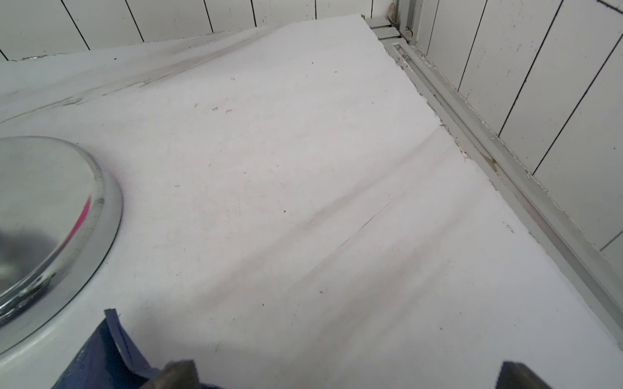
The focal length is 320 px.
From where this photo was taken, how far away is the surface at (x=483, y=261)?
0.184 m
Farther one, the surface at (x=324, y=253) or the surface at (x=197, y=87)?
The surface at (x=197, y=87)
In this picture, how far from the camera is the surface at (x=219, y=304)?
0.182 m
What is the depth value of the surface at (x=18, y=17)?
0.357 m
